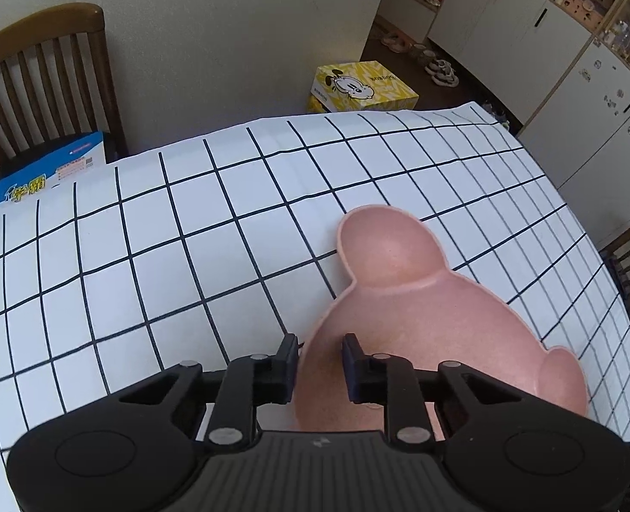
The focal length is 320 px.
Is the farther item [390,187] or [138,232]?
[390,187]

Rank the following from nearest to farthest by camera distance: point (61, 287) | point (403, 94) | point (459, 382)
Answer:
point (459, 382)
point (61, 287)
point (403, 94)

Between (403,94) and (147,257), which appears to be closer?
(147,257)

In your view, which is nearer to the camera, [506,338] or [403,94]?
[506,338]

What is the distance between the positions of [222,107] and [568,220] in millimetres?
976

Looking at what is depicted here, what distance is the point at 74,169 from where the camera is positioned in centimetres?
55.4

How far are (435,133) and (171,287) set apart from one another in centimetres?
29.9

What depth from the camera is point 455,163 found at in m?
0.299

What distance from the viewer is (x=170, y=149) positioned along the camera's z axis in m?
0.236

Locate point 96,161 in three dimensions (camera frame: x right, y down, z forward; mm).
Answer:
(-486, -213, 570)

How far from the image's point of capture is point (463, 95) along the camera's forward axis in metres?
1.871

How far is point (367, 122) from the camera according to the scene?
0.297 metres

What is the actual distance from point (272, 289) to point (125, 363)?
0.106 m

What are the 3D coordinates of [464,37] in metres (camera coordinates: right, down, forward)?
(1.010, -1.503, 1.636)

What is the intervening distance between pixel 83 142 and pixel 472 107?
0.811 metres

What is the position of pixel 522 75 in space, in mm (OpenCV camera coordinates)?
(1254, -1112, 1417)

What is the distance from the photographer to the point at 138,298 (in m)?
0.181

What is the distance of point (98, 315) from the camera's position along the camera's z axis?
6.65 inches

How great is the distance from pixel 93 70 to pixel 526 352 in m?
0.877

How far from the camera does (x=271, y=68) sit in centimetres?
87.7

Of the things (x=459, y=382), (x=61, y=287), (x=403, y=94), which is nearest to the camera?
(x=459, y=382)

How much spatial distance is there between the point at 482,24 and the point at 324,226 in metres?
2.213

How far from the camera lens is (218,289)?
194 mm
